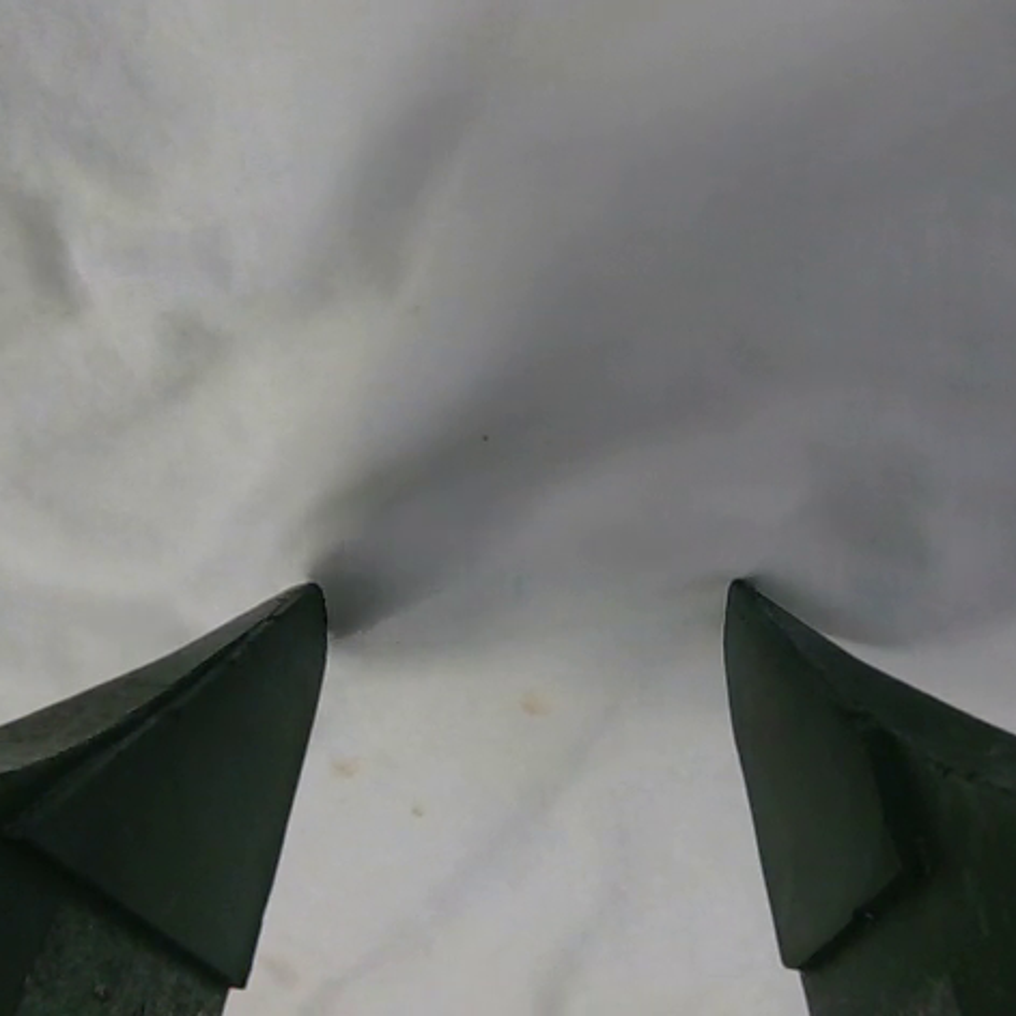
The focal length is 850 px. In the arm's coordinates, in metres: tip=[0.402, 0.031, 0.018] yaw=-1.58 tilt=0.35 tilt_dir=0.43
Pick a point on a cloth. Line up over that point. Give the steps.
Cloth: pixel (521, 315)
Where the gripper would land: (525, 588)
Error right in the picture ≈ 0.001 m
Error up in the picture ≈ 0.051 m
Picture right, in the arm's axes = (cos(yaw), sin(yaw)) = (cos(-1.58), sin(-1.58)) = (-0.009, -1.000)
Picture up, in the arm's axes = (-sin(yaw), cos(yaw)) = (1.000, -0.009)
Move = error right · picture right + error up · picture up = 0.001 · (-0.009, -1.000) + 0.051 · (1.000, -0.009) = (0.051, -0.001) m
New position = tip + move = (0.402, 0.031) + (0.051, -0.001) = (0.453, 0.030) m
Distance to move = √(0.051² + (-0.001)²) = 0.051 m
Lined up before moving (within 0.02 m)? 0.051 ≥ 0.02, so no
